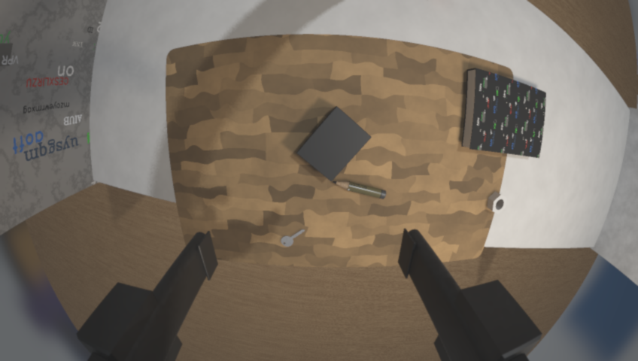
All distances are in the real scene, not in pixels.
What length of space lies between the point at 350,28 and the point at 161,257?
2049mm

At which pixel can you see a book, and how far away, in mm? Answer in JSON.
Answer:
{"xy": [502, 115], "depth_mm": 333}

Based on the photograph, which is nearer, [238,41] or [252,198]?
[238,41]

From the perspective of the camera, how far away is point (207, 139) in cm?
38.3

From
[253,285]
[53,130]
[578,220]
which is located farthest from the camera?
[253,285]

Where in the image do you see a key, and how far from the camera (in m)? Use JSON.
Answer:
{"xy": [290, 238], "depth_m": 0.433}

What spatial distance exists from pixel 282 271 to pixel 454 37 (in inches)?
64.34

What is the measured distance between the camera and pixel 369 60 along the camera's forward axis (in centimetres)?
34.3

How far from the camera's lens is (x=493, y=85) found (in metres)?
0.318

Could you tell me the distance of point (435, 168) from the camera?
1.294 ft

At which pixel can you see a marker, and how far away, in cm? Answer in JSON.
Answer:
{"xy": [362, 189], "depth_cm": 39.0}

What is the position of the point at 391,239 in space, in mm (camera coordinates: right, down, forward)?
(140, 114, 437)

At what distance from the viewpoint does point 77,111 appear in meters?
0.319

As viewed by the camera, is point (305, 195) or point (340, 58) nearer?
point (340, 58)

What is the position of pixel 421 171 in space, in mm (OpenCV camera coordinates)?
(182, -15, 396)

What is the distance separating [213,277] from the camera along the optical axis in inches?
64.31

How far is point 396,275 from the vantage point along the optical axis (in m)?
1.601

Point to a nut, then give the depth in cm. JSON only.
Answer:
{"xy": [499, 204], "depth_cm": 40.5}

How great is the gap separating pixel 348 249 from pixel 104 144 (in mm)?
585

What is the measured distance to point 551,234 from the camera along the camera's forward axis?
445 millimetres

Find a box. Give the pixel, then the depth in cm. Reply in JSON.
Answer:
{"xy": [333, 144], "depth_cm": 34.9}

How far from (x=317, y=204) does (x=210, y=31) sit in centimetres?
36.1
